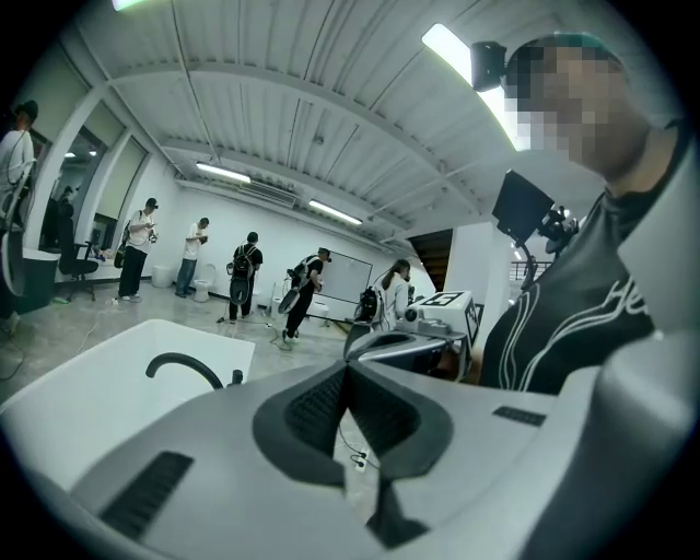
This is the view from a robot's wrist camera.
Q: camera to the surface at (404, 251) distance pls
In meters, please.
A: Depth: 4.618 meters.
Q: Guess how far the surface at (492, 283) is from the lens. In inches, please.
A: I'd say 65.7 inches.
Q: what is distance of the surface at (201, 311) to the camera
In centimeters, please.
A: Approximately 230.1 centimeters.
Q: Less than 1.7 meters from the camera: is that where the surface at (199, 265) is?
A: no
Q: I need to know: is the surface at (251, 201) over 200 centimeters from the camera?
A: yes
